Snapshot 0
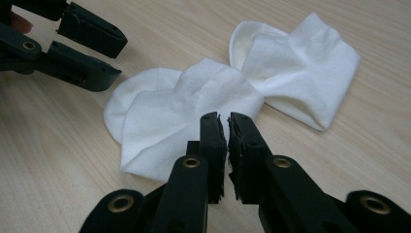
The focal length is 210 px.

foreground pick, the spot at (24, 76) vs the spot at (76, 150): The spot at (76, 150)
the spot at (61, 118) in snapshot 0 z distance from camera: 15.0 cm
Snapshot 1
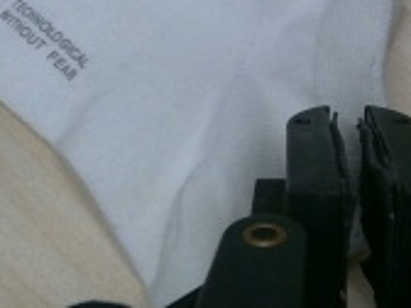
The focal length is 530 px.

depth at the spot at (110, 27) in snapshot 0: 14.8 cm
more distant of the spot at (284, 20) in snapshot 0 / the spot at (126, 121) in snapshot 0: The spot at (284, 20) in snapshot 0
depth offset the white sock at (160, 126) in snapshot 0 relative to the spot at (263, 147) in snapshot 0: 6.3 cm
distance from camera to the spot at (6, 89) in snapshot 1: 13.9 cm
